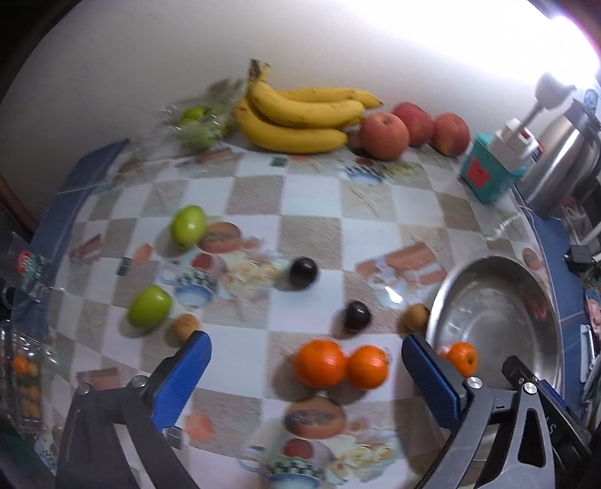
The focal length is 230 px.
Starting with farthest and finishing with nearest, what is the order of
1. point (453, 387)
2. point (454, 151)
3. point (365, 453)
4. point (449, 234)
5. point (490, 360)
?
point (454, 151)
point (449, 234)
point (490, 360)
point (365, 453)
point (453, 387)

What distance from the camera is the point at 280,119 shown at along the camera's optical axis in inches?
10.40

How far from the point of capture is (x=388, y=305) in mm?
207

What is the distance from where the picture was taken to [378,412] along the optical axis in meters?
0.164

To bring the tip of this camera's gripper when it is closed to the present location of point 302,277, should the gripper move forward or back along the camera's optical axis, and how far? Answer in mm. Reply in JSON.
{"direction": "forward", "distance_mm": 69}

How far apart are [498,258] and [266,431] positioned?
11.59 inches

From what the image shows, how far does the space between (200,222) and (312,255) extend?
12.2cm

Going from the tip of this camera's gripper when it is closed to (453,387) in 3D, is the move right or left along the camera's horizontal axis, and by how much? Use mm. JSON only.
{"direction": "right", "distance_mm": 55}

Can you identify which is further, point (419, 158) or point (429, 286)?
point (419, 158)

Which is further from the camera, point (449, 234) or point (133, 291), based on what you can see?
point (449, 234)

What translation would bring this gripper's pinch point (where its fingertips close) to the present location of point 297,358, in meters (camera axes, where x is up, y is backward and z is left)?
(-0.036, -0.034, 0.005)

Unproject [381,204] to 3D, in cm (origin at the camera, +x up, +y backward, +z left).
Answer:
(7.2, -25.8, -9.2)

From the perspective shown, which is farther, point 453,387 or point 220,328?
point 220,328

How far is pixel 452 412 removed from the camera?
0.057 m

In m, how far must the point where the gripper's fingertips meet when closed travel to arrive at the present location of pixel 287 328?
0.073

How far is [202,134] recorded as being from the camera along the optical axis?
281mm

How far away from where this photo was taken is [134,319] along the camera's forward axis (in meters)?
0.170

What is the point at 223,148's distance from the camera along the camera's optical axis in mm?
314

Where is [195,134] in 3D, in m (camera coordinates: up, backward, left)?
(0.195, -0.278, 0.163)

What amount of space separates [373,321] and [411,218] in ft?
0.440

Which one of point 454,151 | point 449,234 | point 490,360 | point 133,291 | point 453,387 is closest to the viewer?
point 453,387

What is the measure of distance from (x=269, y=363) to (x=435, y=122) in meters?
0.427

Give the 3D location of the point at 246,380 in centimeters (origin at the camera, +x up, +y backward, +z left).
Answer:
(-9.9, -17.8, 5.0)

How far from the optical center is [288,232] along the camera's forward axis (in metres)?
0.241

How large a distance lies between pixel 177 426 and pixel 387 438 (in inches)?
7.54

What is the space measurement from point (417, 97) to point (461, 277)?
13.44 inches

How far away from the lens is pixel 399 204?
0.847 feet
